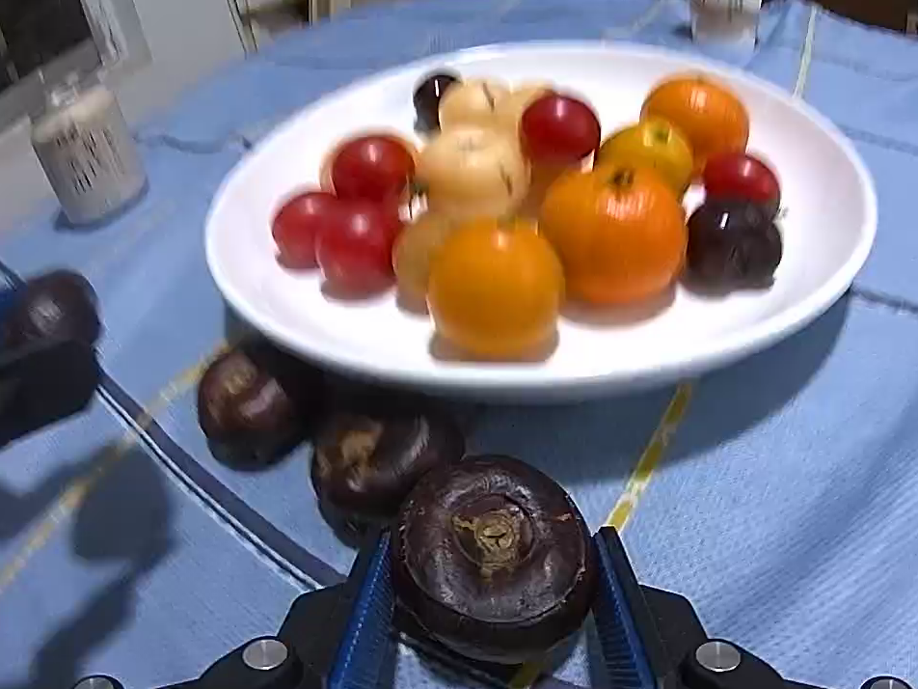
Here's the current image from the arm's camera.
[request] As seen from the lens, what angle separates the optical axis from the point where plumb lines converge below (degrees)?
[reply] 47
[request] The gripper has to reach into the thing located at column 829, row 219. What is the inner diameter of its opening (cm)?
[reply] 24.8
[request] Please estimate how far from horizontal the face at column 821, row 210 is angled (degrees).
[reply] 42
